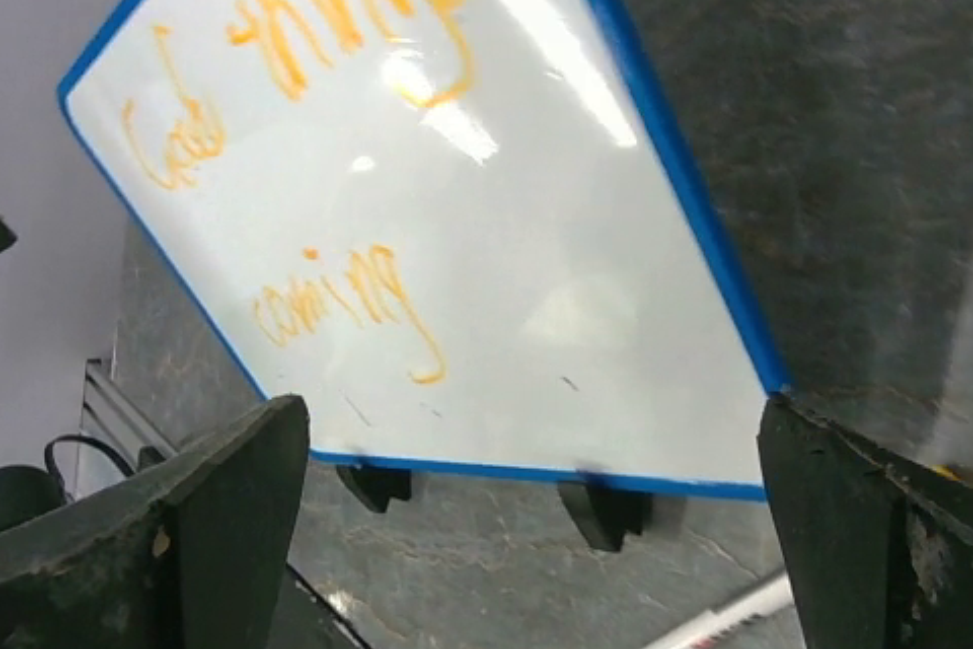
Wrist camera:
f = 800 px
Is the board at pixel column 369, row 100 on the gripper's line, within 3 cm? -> Nope.
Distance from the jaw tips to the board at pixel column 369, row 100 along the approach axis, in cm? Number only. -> 11
